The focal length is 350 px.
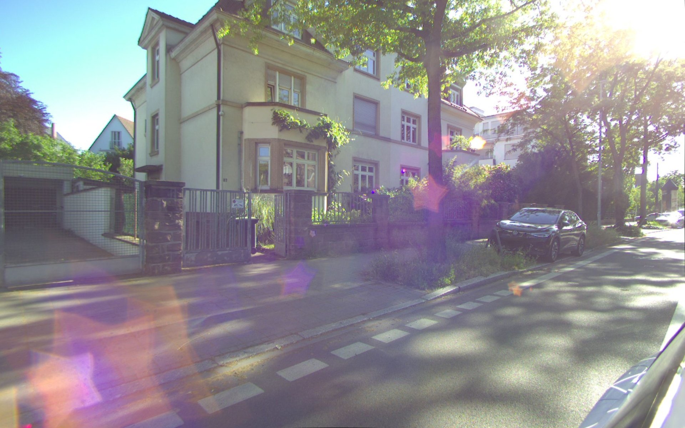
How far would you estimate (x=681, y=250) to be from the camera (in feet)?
44.0

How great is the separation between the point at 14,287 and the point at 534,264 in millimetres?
11266

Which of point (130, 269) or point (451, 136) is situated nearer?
point (130, 269)

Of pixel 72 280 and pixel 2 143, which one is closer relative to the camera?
pixel 72 280

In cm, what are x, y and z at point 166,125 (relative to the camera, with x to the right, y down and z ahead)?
(-769, -366, 1590)

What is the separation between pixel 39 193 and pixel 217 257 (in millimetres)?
16876

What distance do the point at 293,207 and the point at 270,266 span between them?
197cm

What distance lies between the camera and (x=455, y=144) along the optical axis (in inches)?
993

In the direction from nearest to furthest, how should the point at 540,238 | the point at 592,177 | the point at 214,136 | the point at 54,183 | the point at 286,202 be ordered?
the point at 286,202 < the point at 540,238 < the point at 214,136 < the point at 54,183 < the point at 592,177

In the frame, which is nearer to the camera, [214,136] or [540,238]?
[540,238]

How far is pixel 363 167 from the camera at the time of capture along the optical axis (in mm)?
20261

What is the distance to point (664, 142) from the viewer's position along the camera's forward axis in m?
32.5

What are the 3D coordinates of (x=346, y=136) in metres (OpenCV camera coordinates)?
(0.41, -3.52, 17.61)

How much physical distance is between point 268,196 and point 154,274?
6738 mm

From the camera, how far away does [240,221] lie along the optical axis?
10382 millimetres

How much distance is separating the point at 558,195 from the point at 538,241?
18.4m

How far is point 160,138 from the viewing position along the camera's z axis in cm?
1623

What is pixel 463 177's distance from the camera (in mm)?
21344

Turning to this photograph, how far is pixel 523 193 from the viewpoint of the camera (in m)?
27.5

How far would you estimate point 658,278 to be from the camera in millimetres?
7919

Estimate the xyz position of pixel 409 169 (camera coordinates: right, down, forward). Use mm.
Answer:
(4358, -2384, 21506)

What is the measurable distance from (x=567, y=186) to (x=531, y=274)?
2267 centimetres

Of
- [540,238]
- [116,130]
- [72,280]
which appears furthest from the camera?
[116,130]
